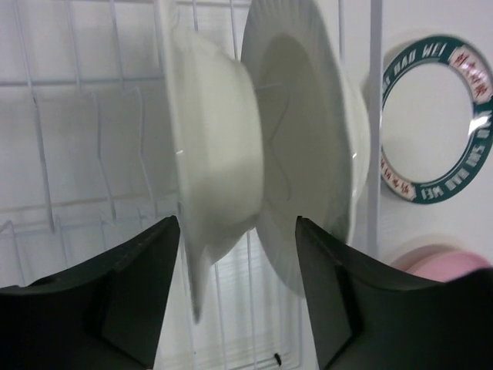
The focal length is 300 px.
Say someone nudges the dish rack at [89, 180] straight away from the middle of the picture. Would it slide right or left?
left

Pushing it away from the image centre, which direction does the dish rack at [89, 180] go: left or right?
left

